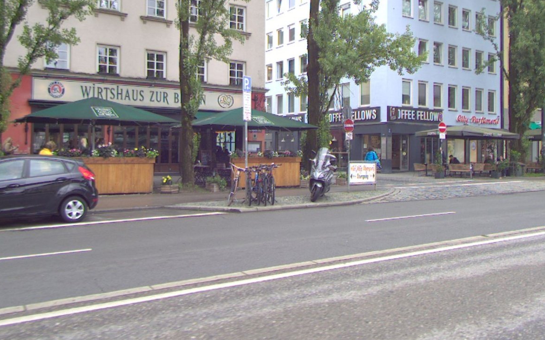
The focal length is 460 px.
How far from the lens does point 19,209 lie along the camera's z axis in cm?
916

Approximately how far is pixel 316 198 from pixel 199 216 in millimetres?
4227

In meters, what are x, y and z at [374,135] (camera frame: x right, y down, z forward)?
(7.29, -2.41, 33.77)

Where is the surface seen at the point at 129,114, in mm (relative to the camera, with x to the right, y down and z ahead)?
(-4802, -1788, 14992)

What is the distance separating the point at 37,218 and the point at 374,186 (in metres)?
11.9

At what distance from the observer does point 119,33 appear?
21.2 m

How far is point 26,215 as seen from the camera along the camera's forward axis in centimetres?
1037

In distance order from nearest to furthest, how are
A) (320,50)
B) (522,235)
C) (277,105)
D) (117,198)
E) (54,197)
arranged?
1. (522,235)
2. (54,197)
3. (117,198)
4. (320,50)
5. (277,105)

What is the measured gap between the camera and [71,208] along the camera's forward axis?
970 cm

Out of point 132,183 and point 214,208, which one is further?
point 132,183

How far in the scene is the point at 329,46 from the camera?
20199mm

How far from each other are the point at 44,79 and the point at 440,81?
2736 centimetres

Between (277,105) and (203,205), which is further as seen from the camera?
(277,105)

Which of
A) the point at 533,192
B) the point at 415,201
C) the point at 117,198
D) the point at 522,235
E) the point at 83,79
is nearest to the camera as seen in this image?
the point at 522,235

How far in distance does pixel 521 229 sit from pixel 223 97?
18440mm

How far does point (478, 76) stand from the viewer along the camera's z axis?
37494 millimetres

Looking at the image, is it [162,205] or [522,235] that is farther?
[162,205]

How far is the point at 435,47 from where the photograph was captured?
35074mm

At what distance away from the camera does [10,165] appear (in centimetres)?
937

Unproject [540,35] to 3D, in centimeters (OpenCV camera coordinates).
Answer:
(1526, -742, 2702)

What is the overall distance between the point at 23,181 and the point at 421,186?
14.1 meters

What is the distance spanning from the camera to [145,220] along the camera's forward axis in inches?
378

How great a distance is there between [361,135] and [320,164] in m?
20.8
